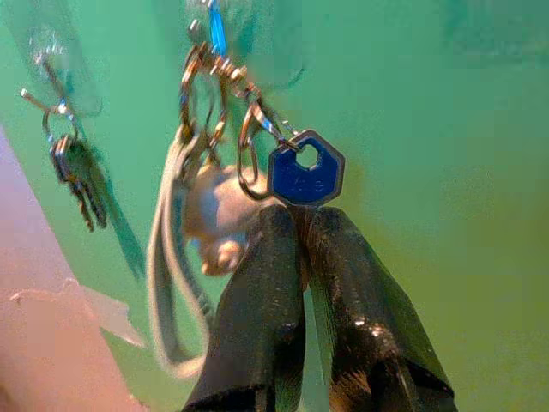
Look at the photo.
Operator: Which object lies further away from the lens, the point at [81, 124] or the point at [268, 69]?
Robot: The point at [81, 124].
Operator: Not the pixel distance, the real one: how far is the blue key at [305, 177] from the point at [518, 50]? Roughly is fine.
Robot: 6 centimetres.
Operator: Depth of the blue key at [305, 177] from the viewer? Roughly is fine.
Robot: 10 centimetres.
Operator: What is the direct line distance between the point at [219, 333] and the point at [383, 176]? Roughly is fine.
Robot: 7 centimetres.
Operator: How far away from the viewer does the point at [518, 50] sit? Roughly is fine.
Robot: 8 centimetres.
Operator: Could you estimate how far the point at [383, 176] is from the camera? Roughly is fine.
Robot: 11 centimetres.
